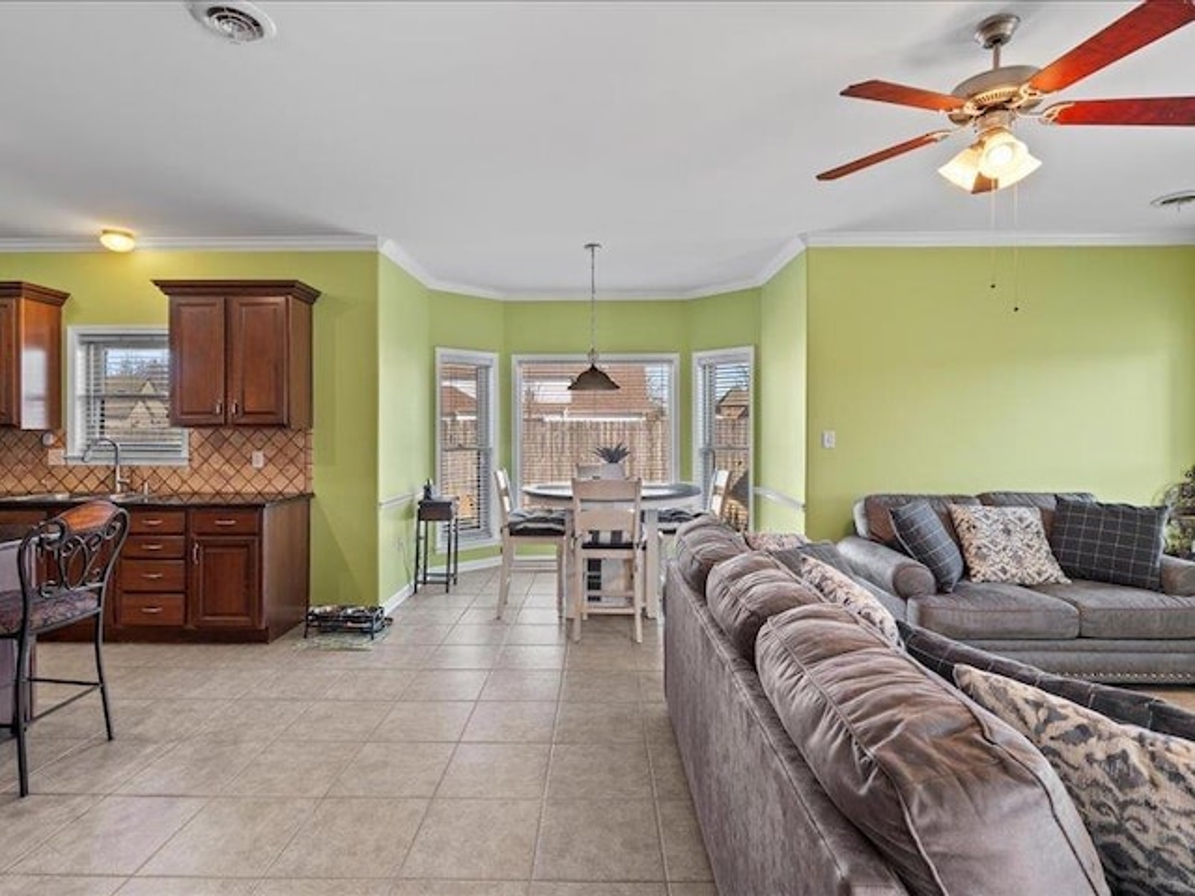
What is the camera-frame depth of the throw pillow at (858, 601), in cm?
195.3
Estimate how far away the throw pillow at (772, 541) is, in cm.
302.3
